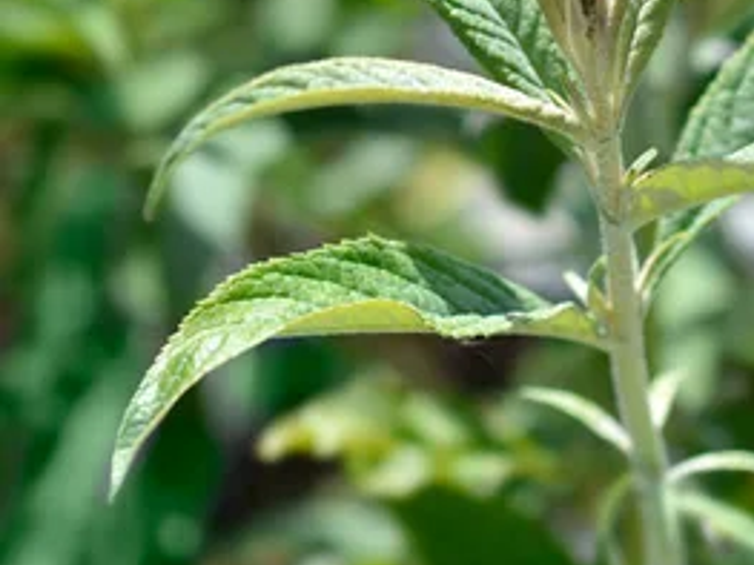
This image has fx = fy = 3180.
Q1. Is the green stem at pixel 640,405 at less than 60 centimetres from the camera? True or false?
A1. True

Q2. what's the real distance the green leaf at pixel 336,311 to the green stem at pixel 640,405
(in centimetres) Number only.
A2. 8.1

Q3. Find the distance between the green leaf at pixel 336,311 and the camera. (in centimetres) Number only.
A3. 44.2

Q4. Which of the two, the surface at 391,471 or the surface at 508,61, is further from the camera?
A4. surface at 391,471

